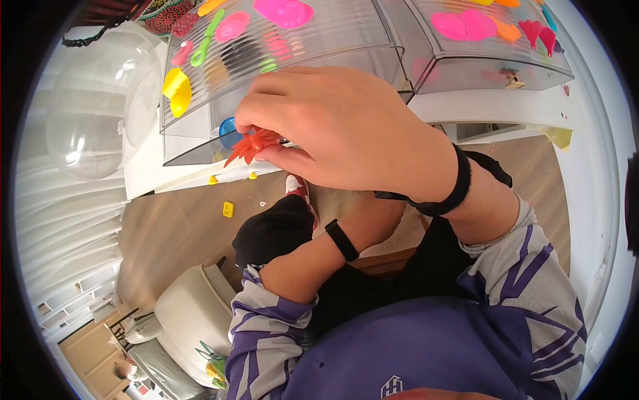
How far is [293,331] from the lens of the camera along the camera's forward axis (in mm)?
324

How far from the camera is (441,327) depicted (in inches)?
8.31

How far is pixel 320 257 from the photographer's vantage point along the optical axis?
0.318 m

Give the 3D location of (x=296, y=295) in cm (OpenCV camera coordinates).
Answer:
(-5.7, 15.7, 32.7)

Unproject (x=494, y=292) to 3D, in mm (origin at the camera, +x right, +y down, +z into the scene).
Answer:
(216, 115, 183)

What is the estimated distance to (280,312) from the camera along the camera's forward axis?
31.1 centimetres

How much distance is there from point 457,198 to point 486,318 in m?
0.188

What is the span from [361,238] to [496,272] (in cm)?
21.6

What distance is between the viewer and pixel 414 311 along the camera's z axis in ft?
0.983

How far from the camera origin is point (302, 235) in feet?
1.935

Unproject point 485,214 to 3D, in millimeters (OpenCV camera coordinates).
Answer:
(171, 11, 177)

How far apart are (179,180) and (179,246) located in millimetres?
1052

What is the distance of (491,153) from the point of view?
831mm

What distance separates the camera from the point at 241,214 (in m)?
1.106

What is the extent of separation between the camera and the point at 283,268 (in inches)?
12.94
